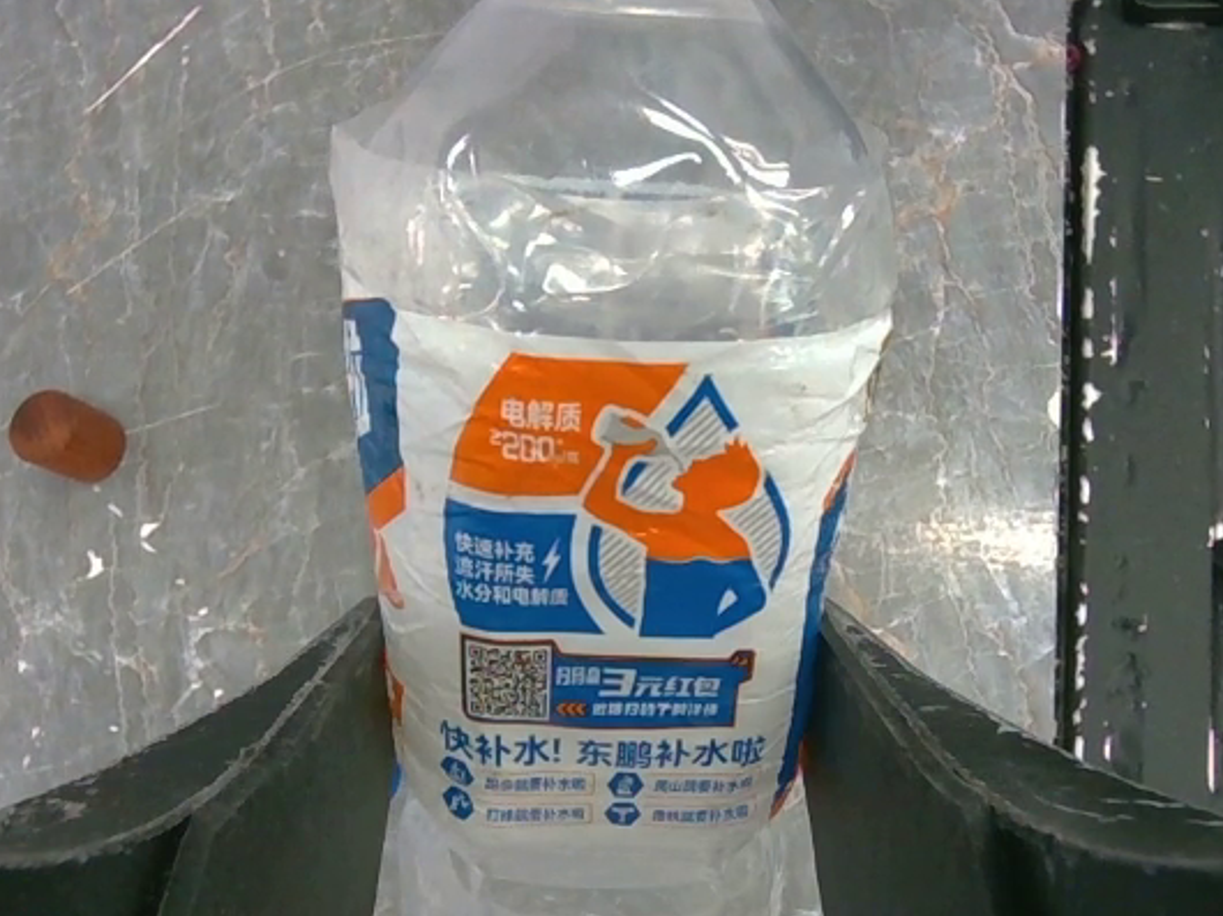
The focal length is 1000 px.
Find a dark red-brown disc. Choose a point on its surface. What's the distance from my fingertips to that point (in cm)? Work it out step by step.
Where the fingertips would meet: at (602, 624), depth ≈ 14.9 cm
Dark red-brown disc: at (68, 434), depth ≈ 36.7 cm
Ahead = object depth - fingertip depth = 36.7 - 14.9 = 21.8 cm
Right of the fingertips ≈ -20.1 cm
Down from the fingertips ≈ -4.2 cm
Distance = sqrt(ahead^2 + right^2 + down^2) = sqrt(21.8^2 + (-20.1)^2 + (-4.2)^2) = 29.9 cm
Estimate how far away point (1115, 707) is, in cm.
30.9
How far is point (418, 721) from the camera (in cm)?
12.3
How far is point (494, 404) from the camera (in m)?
0.097
